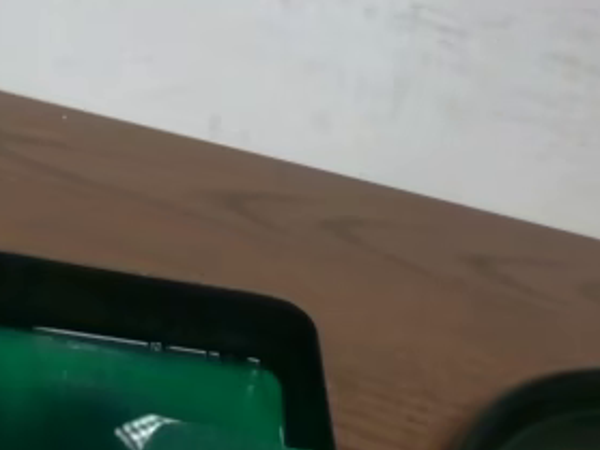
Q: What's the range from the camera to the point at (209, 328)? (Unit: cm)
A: 35.3 centimeters
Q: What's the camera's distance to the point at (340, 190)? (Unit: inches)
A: 23.4 inches
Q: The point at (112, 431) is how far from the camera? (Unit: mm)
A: 305 millimeters
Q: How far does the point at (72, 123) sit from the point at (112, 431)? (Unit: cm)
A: 34.1 centimeters
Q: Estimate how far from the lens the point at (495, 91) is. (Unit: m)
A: 0.586 meters
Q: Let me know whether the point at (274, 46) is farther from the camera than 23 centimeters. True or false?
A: True
